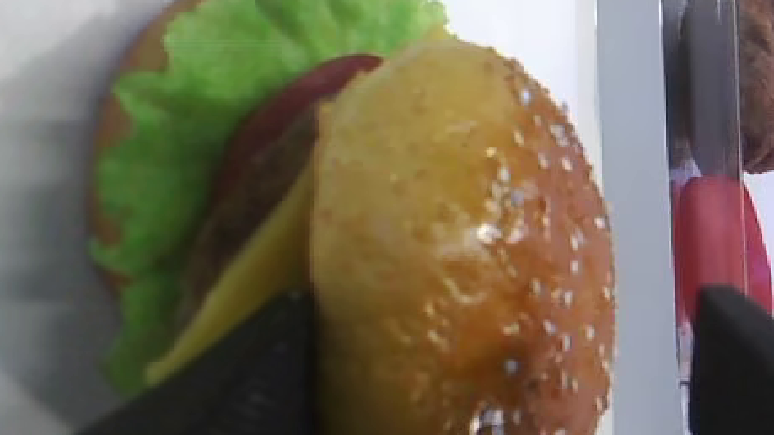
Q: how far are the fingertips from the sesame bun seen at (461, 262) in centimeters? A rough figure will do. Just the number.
3
